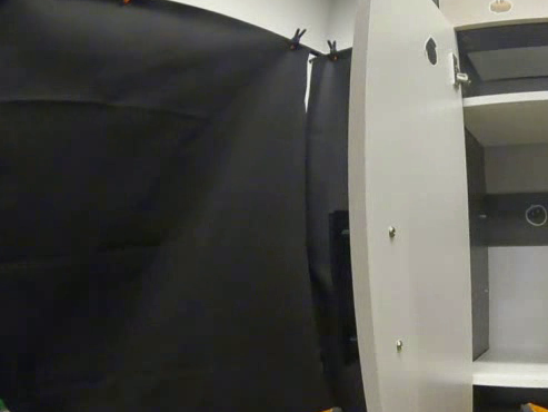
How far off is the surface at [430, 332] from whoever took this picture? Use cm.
28.0 centimetres or so.
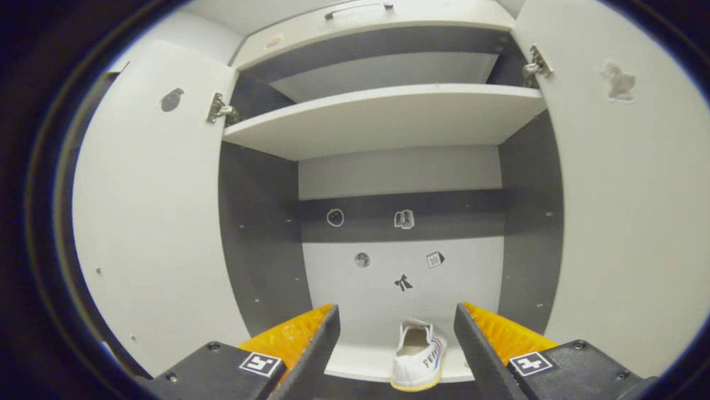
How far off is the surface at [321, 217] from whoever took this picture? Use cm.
56.6 centimetres or so.
